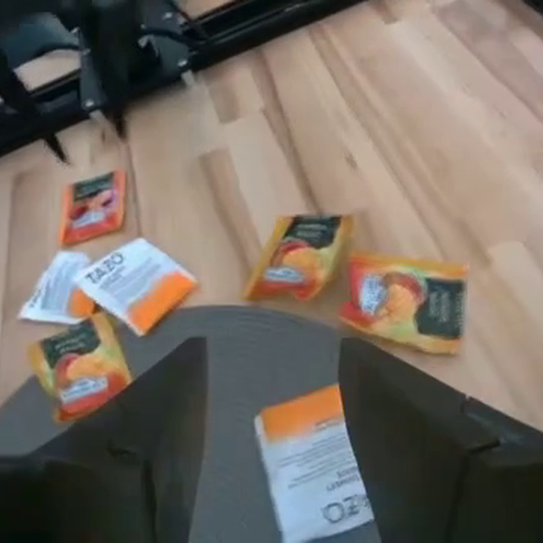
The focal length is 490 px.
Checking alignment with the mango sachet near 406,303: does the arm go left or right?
right
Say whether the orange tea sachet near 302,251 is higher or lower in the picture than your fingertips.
higher
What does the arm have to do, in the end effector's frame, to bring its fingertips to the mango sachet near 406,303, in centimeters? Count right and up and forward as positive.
[10, -7, 19]
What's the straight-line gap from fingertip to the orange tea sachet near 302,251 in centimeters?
25
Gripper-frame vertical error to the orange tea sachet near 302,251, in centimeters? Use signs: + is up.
-5
